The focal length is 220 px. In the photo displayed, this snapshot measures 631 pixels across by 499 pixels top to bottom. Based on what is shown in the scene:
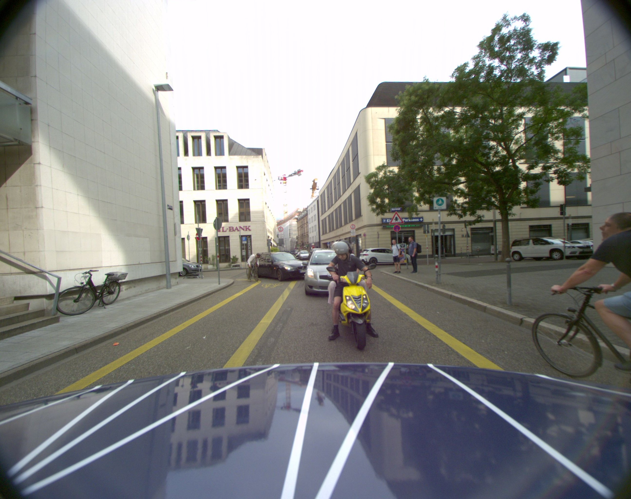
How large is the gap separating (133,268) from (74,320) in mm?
2777

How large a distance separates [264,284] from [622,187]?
14.5 metres

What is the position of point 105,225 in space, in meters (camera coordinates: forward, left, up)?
(6.85, 6.53, 0.81)

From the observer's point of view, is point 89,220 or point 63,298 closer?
point 63,298

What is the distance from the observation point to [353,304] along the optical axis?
3.40 metres

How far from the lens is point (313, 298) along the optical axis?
295 inches

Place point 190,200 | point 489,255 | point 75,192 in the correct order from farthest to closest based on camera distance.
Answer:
point 489,255, point 190,200, point 75,192

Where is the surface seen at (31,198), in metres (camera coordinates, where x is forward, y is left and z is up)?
(5.05, 6.51, 1.21)

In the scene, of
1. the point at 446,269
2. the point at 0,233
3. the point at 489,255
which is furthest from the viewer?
the point at 489,255

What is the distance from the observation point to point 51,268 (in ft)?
17.5

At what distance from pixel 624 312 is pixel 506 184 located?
14.7 metres

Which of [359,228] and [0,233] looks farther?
[359,228]

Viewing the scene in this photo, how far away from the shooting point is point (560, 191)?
27.5 meters

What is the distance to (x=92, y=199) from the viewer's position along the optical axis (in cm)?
643

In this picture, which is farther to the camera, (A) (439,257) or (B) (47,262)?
(A) (439,257)

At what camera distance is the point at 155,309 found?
6.75m

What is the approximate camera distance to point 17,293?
505 cm

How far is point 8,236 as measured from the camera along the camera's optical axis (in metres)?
5.04

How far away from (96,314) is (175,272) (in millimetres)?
4393

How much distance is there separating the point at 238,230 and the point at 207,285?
14.5 meters

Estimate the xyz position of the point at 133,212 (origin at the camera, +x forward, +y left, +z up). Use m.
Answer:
(8.04, 6.64, 1.44)

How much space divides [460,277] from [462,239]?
68.5 ft

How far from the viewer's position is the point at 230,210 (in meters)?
24.5
